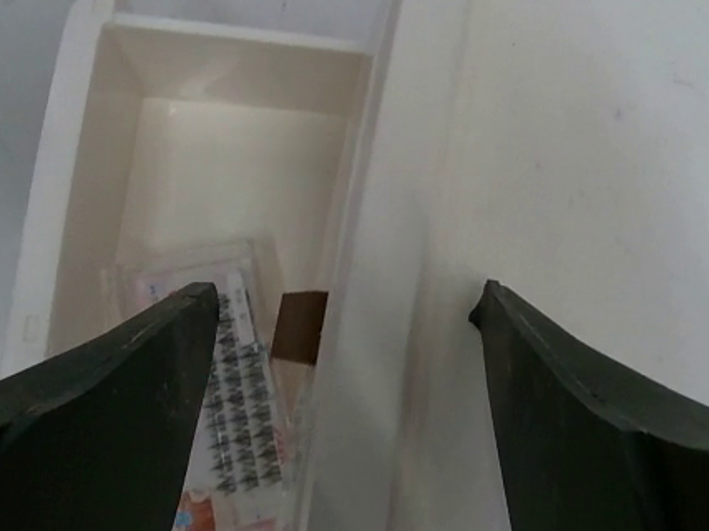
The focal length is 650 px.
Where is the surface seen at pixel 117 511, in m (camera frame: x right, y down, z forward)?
(-0.034, 0.036, 0.097)

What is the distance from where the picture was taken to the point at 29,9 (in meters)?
0.384

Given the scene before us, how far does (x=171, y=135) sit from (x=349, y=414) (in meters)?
0.222

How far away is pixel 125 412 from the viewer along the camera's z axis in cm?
9.9

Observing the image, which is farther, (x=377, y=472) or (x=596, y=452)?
(x=377, y=472)

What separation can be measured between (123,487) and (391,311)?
0.202ft

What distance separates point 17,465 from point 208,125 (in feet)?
0.870

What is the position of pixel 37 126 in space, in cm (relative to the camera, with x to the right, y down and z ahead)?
(-18.4, -8.1, 37.7)

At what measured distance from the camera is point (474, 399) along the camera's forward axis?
0.472ft

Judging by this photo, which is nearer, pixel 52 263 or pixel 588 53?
pixel 588 53

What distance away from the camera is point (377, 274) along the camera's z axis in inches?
5.47

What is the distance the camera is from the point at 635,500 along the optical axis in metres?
0.063

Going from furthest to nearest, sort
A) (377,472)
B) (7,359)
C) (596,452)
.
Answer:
(7,359), (377,472), (596,452)

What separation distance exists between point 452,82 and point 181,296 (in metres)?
0.076

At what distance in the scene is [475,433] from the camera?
14.3cm

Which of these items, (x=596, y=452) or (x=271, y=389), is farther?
(x=271, y=389)

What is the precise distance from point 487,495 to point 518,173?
7.2 cm

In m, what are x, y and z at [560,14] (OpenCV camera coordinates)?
(0.051, -0.062, 0.156)

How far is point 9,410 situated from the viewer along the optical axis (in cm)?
7.8

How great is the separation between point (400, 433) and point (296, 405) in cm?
14.9

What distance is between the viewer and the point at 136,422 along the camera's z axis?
103 millimetres

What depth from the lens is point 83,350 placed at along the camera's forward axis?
0.337 feet

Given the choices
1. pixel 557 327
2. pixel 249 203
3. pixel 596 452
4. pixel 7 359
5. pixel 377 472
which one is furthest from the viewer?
pixel 249 203
